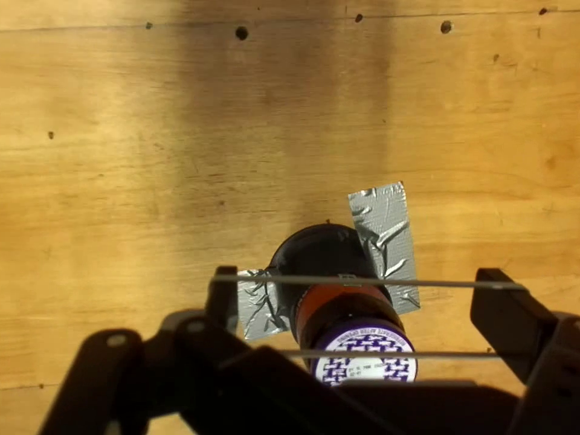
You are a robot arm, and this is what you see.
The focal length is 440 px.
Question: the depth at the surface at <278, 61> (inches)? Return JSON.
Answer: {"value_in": 13.6}

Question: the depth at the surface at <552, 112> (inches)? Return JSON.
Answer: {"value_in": 14.9}

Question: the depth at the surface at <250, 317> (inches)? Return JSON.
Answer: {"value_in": 15.9}

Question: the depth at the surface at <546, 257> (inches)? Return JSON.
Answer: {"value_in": 16.5}

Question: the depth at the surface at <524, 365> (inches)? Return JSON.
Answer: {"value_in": 5.2}

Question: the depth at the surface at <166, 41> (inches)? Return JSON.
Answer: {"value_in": 13.1}

